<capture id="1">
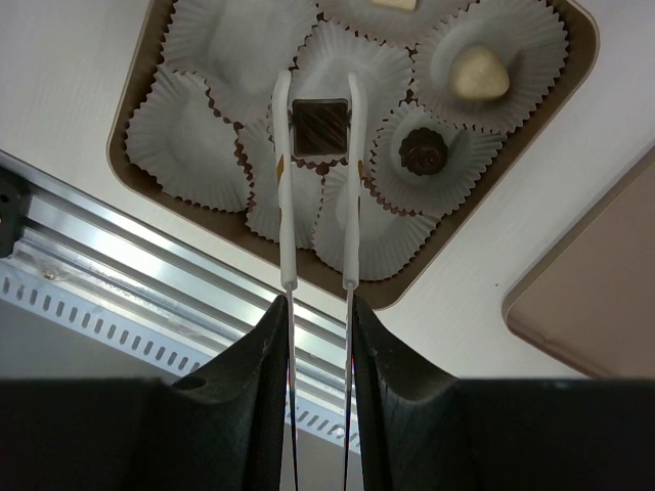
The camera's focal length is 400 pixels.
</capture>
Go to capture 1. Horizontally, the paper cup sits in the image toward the right.
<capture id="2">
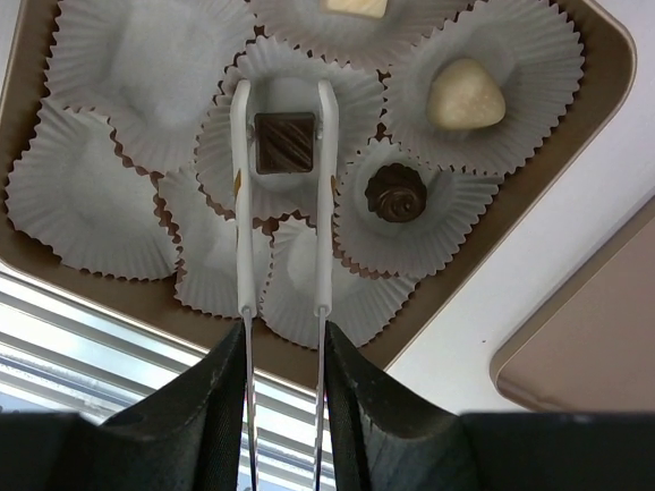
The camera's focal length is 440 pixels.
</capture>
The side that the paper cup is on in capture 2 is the right.
